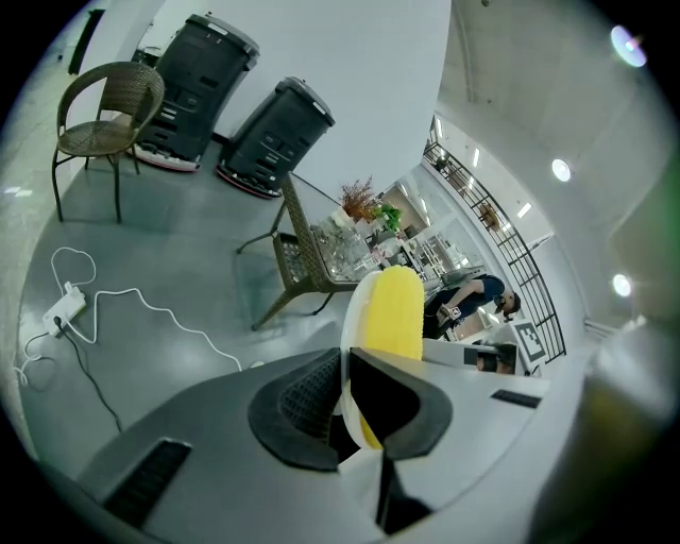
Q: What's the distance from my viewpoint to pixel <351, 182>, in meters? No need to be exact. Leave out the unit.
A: 2.83
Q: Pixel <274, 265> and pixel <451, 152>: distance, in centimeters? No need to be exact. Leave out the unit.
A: 668
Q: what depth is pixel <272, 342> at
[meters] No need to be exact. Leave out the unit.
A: 0.88
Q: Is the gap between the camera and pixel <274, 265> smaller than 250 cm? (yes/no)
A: yes
